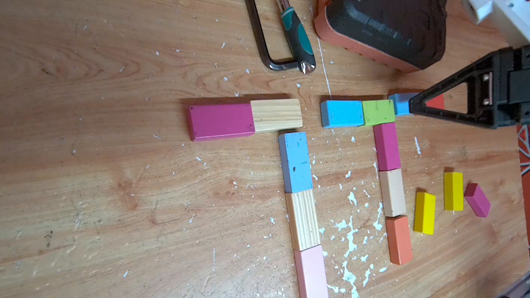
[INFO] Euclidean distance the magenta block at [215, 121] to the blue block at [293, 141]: 3 inches
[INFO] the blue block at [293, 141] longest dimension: 2 inches
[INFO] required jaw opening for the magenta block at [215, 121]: 1 inch
